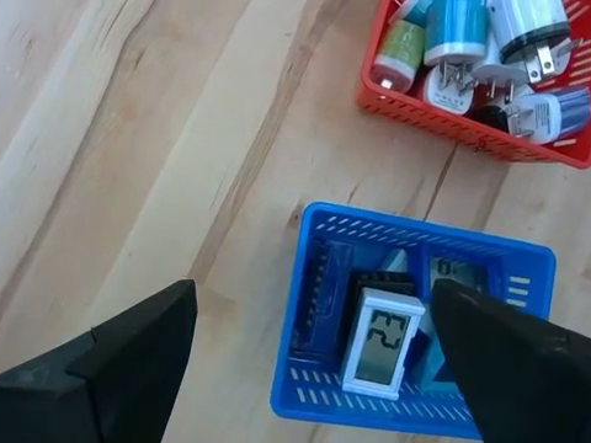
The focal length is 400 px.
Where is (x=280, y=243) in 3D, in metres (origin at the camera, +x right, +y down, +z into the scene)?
(-0.011, 0.014, 0.266)

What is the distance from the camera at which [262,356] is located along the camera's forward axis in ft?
0.85

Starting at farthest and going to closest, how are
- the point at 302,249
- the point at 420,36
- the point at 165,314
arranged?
the point at 420,36
the point at 302,249
the point at 165,314

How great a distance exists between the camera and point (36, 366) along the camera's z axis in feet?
0.19

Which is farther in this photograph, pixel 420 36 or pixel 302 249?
pixel 420 36

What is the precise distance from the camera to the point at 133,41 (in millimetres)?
254

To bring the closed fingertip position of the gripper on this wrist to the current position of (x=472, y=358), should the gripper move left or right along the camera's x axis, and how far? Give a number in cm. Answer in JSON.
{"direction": "right", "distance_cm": 3.3}

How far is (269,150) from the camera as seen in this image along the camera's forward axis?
0.27 m

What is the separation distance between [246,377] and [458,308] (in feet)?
0.64

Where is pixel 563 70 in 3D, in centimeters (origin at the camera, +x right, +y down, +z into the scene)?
(17.9, -10.1, 27.2)

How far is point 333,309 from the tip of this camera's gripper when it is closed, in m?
0.11

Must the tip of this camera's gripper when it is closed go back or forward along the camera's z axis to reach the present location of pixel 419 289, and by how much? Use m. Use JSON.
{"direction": "forward", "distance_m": 0.131}

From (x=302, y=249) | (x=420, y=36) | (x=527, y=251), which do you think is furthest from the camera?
(x=420, y=36)

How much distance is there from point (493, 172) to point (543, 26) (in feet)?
0.35

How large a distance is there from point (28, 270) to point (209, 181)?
12.3 centimetres

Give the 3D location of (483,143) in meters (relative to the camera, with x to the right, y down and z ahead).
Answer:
(0.123, -0.051, 0.266)

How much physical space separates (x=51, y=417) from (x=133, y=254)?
21.4 cm

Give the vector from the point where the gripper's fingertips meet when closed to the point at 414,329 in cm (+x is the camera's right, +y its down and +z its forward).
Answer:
(6.2, 4.2, 12.1)

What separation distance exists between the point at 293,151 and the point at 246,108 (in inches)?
1.67

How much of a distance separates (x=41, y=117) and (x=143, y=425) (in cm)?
23.6

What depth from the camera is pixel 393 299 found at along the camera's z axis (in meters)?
0.23

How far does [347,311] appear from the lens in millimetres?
240

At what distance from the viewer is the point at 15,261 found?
235 mm

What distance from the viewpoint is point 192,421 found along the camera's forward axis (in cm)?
25.0

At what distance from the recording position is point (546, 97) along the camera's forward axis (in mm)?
241

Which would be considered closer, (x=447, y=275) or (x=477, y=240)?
(x=477, y=240)

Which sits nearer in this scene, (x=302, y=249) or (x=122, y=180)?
(x=302, y=249)
